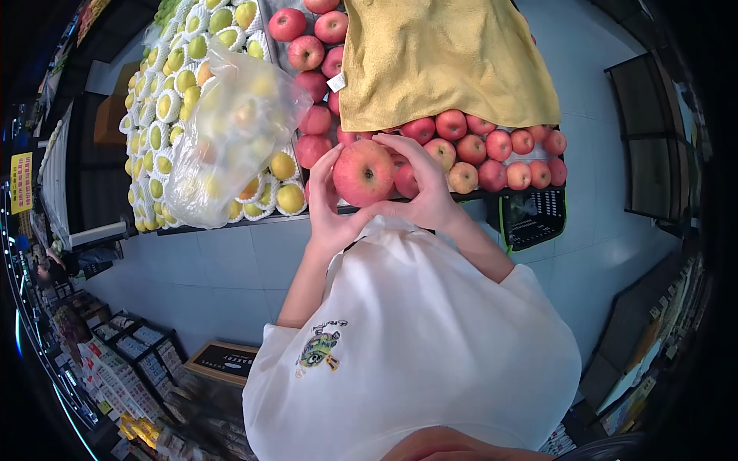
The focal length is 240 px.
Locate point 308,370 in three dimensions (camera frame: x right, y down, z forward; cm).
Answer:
(-6.5, 15.9, 22.7)

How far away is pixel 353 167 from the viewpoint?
279 mm

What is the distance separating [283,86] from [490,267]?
52.3 cm

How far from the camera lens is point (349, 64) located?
1.300 feet

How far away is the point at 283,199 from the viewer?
540 millimetres

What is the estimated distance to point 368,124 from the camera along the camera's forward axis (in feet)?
1.590

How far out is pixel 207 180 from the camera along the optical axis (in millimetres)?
319

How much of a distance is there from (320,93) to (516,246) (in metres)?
1.198

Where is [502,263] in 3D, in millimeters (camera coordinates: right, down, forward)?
(233, 61, 366)

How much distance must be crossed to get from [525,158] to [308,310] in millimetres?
664

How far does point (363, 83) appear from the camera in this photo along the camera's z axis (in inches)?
16.64

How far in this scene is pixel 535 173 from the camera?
49.9 cm

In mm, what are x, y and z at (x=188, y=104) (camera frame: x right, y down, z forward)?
(-439, -302, 390)

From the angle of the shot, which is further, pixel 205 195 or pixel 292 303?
pixel 292 303

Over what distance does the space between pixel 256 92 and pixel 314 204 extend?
0.309 meters

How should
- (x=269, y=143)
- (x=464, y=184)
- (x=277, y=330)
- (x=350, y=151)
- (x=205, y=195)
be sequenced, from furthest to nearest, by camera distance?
(x=464, y=184) > (x=269, y=143) > (x=277, y=330) > (x=205, y=195) > (x=350, y=151)

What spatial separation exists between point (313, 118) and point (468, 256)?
410 mm

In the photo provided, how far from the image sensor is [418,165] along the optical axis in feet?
0.900

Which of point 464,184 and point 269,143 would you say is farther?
point 464,184

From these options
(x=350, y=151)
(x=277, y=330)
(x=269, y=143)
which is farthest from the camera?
(x=269, y=143)

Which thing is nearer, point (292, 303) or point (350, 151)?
point (350, 151)

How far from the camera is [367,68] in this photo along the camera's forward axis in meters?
0.402

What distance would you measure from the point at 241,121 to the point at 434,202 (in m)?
0.427
